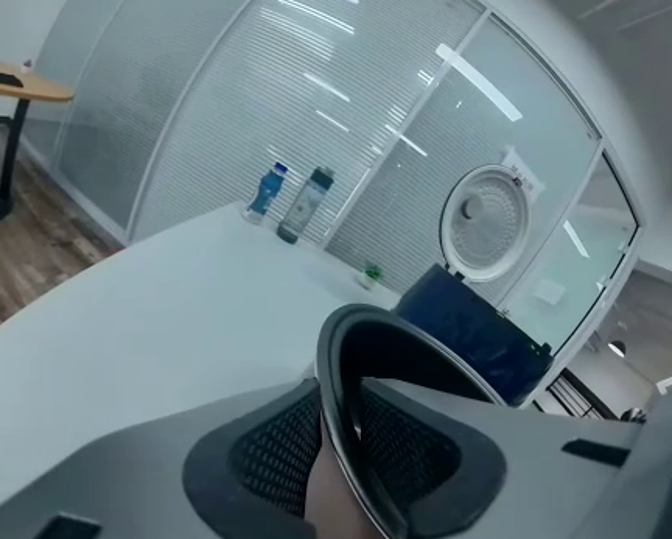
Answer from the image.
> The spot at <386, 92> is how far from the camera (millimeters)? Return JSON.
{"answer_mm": 962}
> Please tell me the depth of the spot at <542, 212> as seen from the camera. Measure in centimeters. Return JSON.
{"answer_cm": 110}
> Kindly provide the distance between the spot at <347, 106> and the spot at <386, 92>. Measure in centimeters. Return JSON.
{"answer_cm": 21}
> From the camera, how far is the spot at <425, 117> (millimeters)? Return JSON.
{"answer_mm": 993}
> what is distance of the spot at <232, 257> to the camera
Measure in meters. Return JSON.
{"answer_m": 0.45}
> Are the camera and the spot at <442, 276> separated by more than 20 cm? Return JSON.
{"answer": true}
